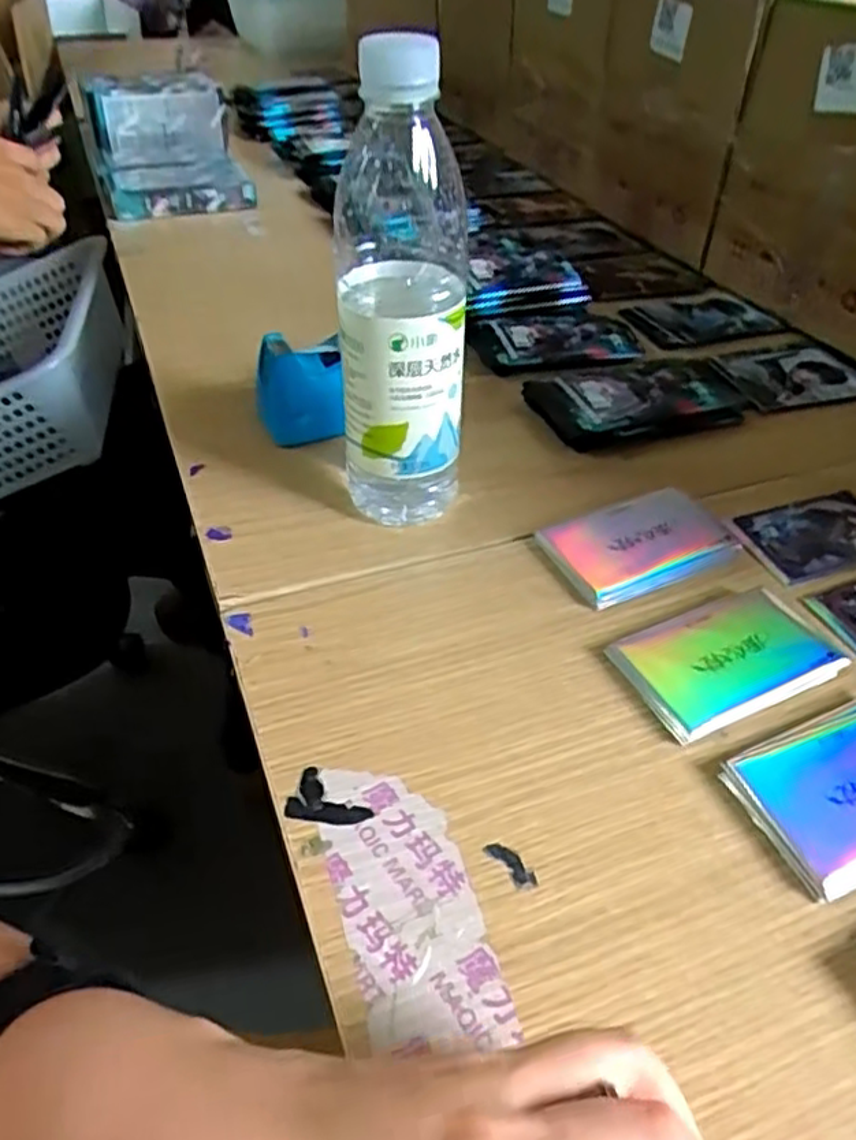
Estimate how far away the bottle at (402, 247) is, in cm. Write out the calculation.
Opposite edges: (402, 30), (399, 525)
True span ~ 24.3 cm
Apparent span = sqrt((402 - 399)**2 + (525 - 30)**2) = 495 px
Focal length ~ 820 px
Distance from the camera = focal length * true span / apparent span = 820 * 24.3 / 495 = 40.3 cm
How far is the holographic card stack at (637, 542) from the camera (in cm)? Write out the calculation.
Opposite edges: (560, 573), (718, 519)
True span ~ 9.1 cm
Apparent span = sqrt((718 - 560)**2 + (573 - 519)**2) = 167 px
Distance from the camera = focal length * true span / apparent span = 820 * 9.1 / 167 = 44.7 cm
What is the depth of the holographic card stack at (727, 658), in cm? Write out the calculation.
Opposite edges: (605, 649), (850, 661)
True span ~ 11.6 cm
Apparent span = sqrt((850 - 605)**2 + (661 - 649)**2) = 245 px
Distance from the camera = focal length * true span / apparent span = 820 * 11.6 / 245 = 38.8 cm
